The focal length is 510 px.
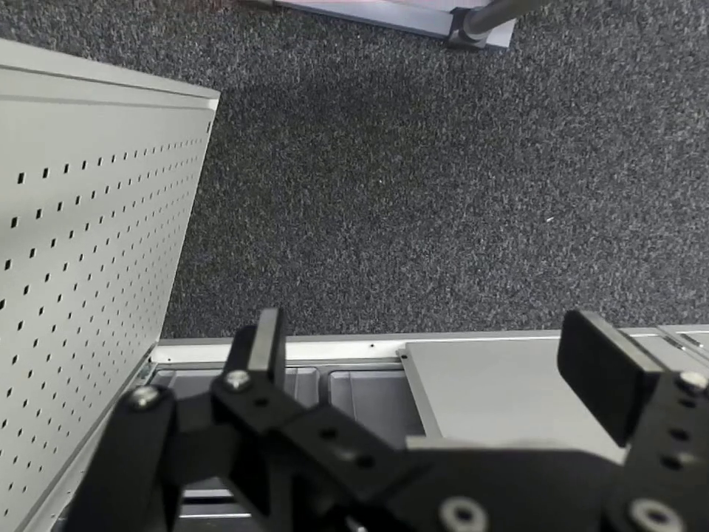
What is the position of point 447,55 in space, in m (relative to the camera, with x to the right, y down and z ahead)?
(0.202, -0.462, 1.127)

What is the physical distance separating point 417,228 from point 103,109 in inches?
32.81

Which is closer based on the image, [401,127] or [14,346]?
[14,346]

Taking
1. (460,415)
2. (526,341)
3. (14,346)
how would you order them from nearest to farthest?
(14,346), (460,415), (526,341)

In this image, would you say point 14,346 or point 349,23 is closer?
point 14,346

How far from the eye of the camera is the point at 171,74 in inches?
42.95

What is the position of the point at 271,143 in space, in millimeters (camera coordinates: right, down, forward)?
(-192, -281, 1149)

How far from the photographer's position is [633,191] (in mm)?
1250

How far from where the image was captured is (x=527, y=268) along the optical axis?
50.63 inches

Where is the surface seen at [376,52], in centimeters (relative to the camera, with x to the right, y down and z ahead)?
(4.6, -46.7, 111.3)

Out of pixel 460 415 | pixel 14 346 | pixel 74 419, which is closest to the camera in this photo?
pixel 14 346

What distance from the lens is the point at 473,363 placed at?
1.172 meters

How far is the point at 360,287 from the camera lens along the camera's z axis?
1266 mm

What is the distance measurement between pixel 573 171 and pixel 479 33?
0.428 meters

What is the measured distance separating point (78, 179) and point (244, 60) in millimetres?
695

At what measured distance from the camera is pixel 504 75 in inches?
45.25

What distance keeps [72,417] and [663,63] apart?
4.478ft

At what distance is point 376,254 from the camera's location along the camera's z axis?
1245mm

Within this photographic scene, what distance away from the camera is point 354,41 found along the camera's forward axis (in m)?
1.103

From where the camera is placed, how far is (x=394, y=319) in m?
1.298

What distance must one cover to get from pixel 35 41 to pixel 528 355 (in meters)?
1.307

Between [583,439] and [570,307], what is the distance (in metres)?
0.490
